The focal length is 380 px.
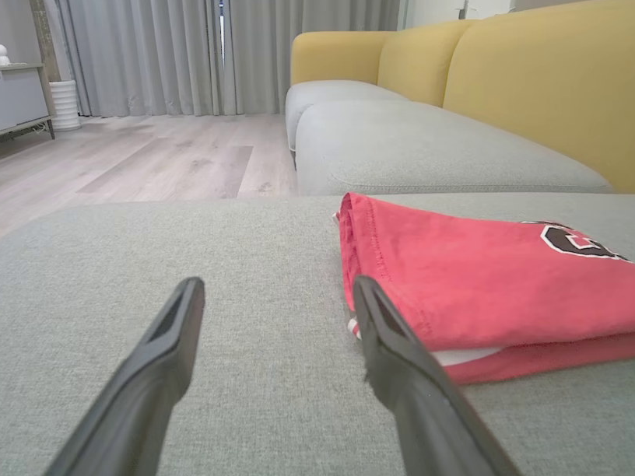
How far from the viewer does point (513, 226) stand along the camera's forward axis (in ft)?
1.004

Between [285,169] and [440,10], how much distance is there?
60.83 inches

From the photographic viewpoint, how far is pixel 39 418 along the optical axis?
0.184 metres

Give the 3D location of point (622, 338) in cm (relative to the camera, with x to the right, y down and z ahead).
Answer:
(18.3, 6.1, 23.9)

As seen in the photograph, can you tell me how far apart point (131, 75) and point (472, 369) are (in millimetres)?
3977

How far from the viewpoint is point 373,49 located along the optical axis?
2658 mm

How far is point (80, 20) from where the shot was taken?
3.161 m

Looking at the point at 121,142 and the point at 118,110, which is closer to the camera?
the point at 121,142

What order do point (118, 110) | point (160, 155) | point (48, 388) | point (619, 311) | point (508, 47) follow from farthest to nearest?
point (118, 110) → point (160, 155) → point (508, 47) → point (619, 311) → point (48, 388)

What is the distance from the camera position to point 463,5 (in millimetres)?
2203

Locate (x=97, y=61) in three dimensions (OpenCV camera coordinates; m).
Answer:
(-1.998, -1.624, 3.307)

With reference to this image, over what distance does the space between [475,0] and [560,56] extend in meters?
1.353

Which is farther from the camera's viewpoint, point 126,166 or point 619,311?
point 126,166

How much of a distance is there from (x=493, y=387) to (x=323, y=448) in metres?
0.105

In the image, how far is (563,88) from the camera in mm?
964

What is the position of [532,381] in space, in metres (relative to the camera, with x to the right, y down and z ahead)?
(0.123, 0.083, 0.225)

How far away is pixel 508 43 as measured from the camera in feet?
3.970

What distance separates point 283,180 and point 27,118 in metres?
1.813

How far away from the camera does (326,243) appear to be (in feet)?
1.167

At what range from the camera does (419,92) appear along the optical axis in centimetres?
189.5

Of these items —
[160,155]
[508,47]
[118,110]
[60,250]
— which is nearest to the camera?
[60,250]

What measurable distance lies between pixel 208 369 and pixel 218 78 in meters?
3.721

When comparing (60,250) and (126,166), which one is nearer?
(60,250)
